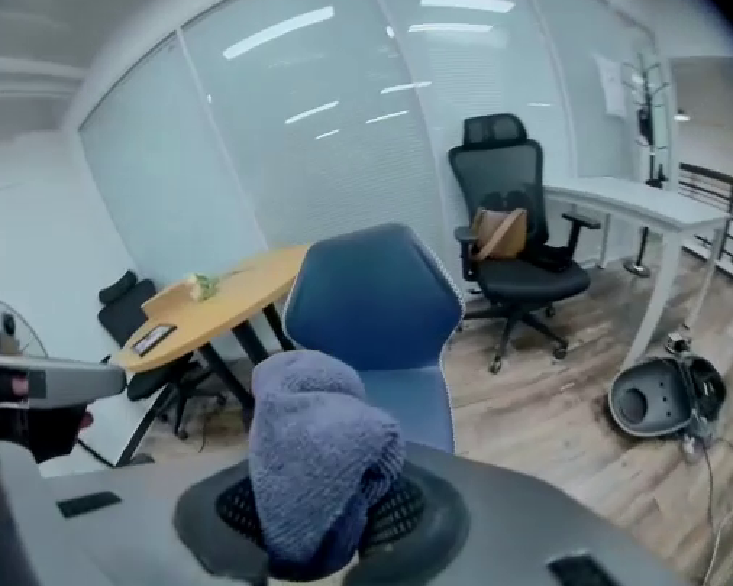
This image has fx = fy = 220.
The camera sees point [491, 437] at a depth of 70.7 cm.
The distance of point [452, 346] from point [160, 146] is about 213.0 cm.
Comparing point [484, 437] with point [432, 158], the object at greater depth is point [432, 158].
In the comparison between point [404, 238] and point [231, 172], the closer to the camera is point [404, 238].
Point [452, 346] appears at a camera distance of 120.3 cm.
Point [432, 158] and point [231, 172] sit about 110.7 cm from each other.
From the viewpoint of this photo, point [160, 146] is 87.7 cm away.
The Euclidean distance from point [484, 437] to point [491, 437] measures 2.9 cm.
